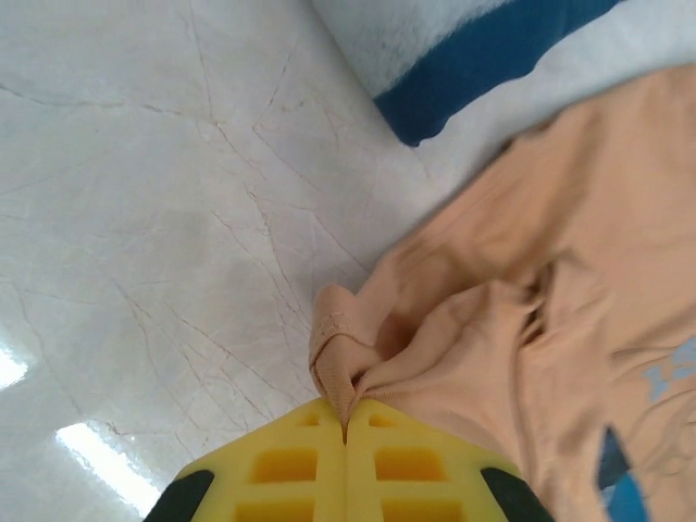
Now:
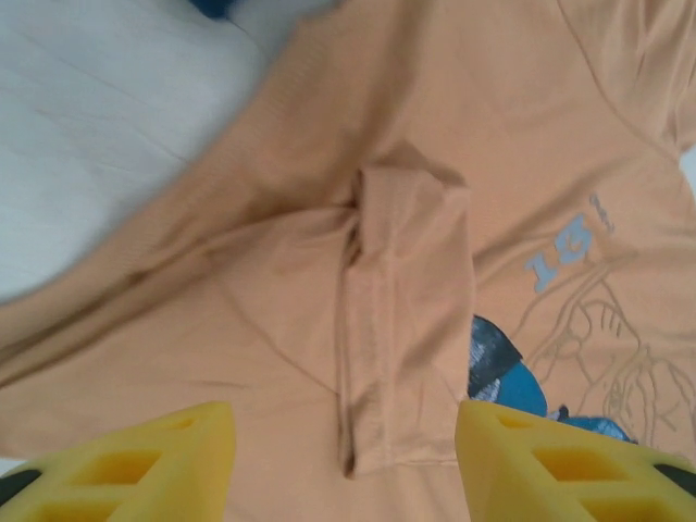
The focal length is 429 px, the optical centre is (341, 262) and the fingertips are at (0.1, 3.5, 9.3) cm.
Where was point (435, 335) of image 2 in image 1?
[579, 425]
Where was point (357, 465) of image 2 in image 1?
out of view
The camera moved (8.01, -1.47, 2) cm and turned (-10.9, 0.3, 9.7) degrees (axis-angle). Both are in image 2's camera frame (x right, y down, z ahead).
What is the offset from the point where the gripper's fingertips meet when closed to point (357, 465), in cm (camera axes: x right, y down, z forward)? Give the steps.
In image 1: out of view, so can't triangulate
Depth ≈ 20.2 cm
Right of the camera ≈ 0.7 cm
Down from the camera ≈ 9.7 cm
From the fingertips = (right, down, depth) − fingertips = (0.7, 9.7, 20.2) − (0.1, 3.5, 9.3) = (0.6, 6.2, 10.9) cm
Between the fingers? no
